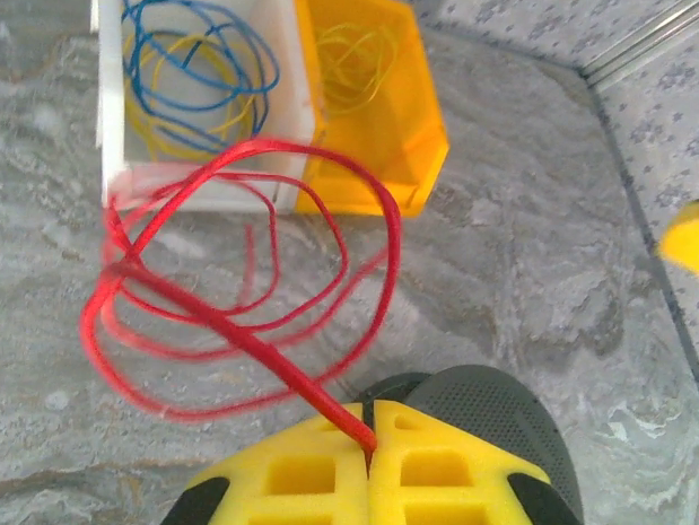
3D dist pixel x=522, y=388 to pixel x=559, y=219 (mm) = 298
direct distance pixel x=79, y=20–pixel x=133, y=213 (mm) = 151
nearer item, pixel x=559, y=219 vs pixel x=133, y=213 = pixel x=133, y=213
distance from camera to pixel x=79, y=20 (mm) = 309
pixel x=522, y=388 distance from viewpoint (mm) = 337
